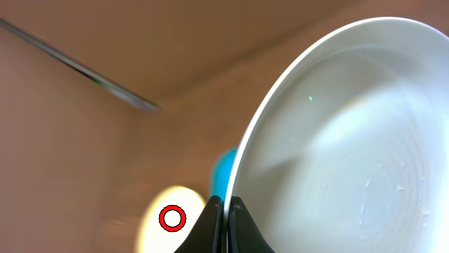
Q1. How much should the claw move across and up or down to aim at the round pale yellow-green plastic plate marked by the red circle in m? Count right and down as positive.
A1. (-0.114, +0.312)

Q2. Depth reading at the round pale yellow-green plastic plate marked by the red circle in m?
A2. 0.481

